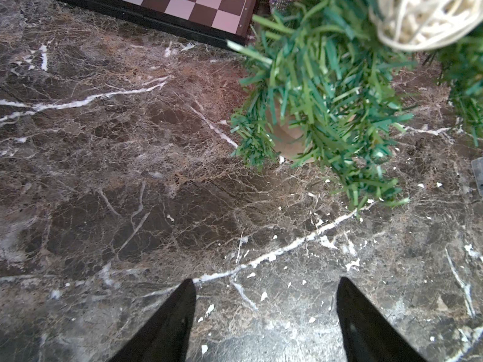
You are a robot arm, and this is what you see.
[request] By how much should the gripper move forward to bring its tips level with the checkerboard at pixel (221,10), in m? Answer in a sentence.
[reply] Depth-wise, along the approach, the checkerboard lies in front of the fingers by 0.292 m.
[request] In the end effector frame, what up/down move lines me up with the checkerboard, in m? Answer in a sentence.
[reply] In the end effector frame, the vertical misalignment between the approach axis and the checkerboard is 0.145 m up.
